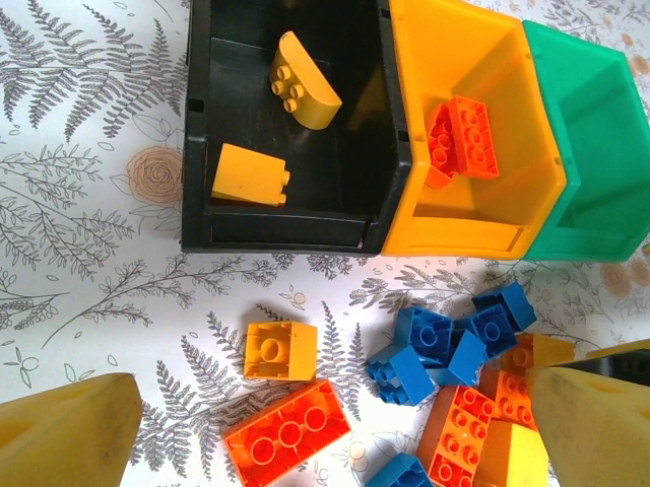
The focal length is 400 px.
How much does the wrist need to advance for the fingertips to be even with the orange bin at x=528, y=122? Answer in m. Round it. Roughly 0.22 m
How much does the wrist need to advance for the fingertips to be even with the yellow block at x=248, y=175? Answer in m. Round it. Roughly 0.16 m
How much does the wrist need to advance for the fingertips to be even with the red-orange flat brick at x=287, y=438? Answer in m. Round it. Roughly 0.08 m
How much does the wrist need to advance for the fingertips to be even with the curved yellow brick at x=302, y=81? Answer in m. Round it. Roughly 0.22 m
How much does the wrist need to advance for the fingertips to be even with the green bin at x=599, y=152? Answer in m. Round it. Roughly 0.29 m
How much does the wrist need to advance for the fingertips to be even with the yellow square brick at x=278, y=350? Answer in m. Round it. Roughly 0.10 m
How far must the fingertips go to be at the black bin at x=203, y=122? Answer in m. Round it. Roughly 0.14 m
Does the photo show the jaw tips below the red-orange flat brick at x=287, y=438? No
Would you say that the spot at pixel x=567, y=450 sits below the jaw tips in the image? Yes
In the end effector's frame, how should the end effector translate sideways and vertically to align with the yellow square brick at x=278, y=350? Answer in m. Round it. Left: 0.03 m, down: 0.08 m
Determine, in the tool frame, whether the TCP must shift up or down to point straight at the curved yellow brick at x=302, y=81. Up
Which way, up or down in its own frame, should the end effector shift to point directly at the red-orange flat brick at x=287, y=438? Down
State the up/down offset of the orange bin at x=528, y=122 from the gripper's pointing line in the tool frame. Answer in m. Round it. Up: 0.03 m
